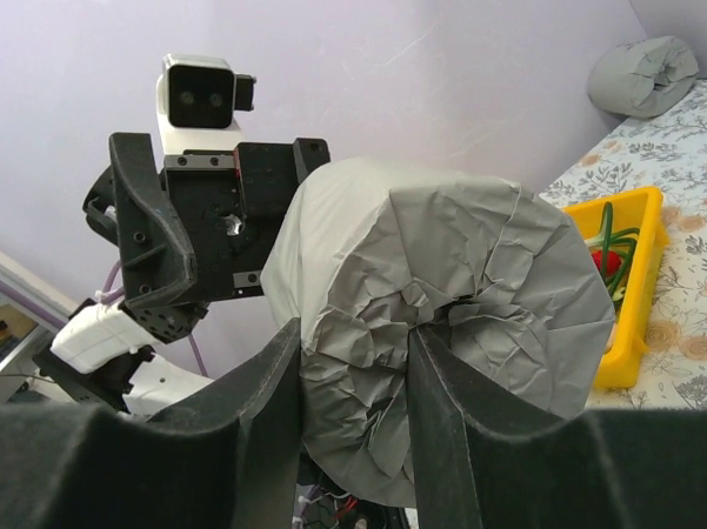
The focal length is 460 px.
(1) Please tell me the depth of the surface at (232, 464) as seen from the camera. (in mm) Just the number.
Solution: 60
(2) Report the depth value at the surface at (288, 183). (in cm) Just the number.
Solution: 31.4
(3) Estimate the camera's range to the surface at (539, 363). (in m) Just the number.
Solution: 0.136
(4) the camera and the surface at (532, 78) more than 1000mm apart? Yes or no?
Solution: no
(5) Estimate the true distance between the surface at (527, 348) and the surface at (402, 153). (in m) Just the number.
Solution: 0.680
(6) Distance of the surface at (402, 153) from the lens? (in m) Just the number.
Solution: 0.779
